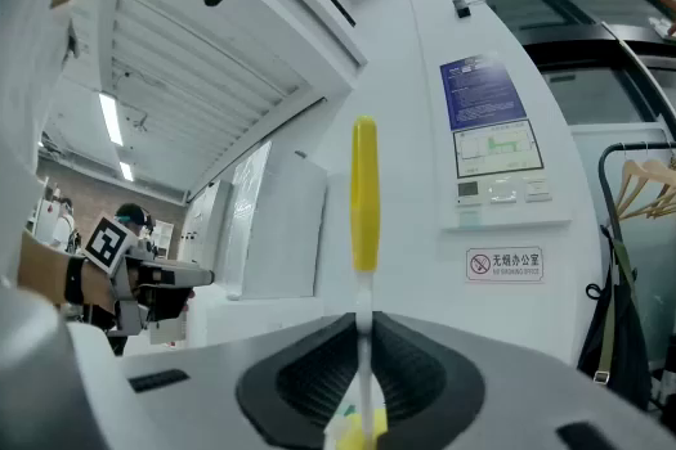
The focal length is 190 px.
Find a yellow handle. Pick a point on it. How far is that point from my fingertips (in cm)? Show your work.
Where the fingertips would meet: pixel (352, 310), depth ≈ 10.7 cm
Yellow handle: pixel (366, 158), depth ≈ 10.7 cm
Forward = object depth - fingertip depth = 10.7 - 10.7 = 0.0 cm
Right of the fingertips ≈ 0.8 cm
Down from the fingertips ≈ -8.7 cm
Total distance = √(forward² + right² + down²) = √(0.0² + 0.8² + (-8.7)²) = 8.7 cm
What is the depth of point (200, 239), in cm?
92.7
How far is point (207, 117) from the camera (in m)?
1.785
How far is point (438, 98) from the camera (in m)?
0.793
